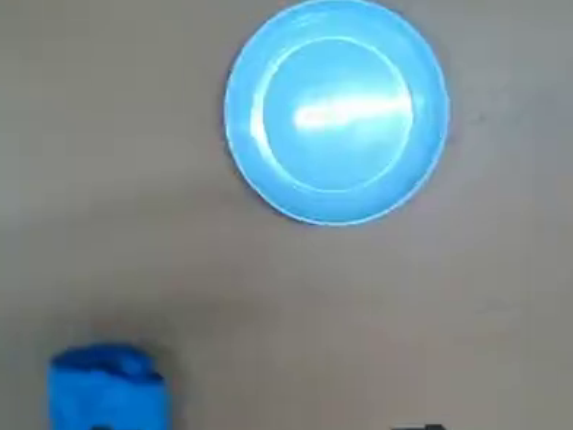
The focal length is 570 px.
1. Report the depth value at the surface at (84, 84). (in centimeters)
About 52.6 cm from the camera.
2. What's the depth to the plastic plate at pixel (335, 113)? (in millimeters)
Roughly 527 mm from the viewpoint.
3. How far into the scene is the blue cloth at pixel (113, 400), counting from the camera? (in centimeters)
About 52.0 cm from the camera.
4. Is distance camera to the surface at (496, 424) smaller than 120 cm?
yes
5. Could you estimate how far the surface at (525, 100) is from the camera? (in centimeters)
It's about 53.3 cm away.
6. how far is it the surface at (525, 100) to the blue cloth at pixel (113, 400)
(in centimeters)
Just about 47.8 cm.
